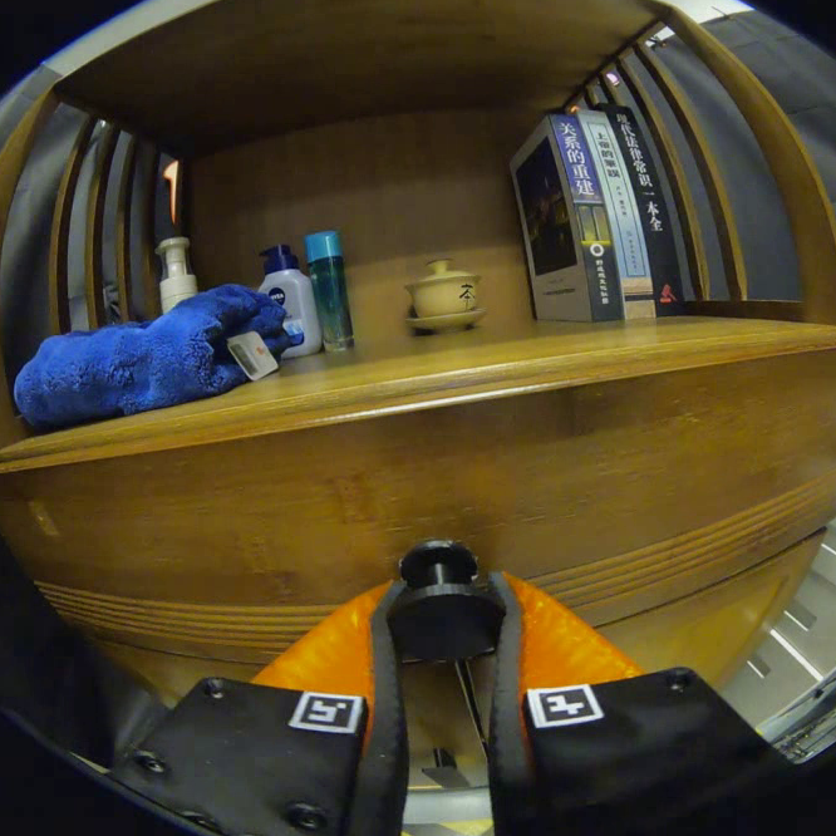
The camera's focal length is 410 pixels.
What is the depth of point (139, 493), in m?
0.133
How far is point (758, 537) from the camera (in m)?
0.174
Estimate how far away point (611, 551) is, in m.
0.159
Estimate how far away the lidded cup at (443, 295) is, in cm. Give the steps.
Physical size ≈ 6.8 cm
Endpoints: (411, 299), (476, 293)
Apparent size = sqrt((476 - 411)^2 + (299 - 293)^2) = 65 px
Distance from the camera = focal length * physical size / apparent size = 410 * 6.8 / 65 = 42.9 cm
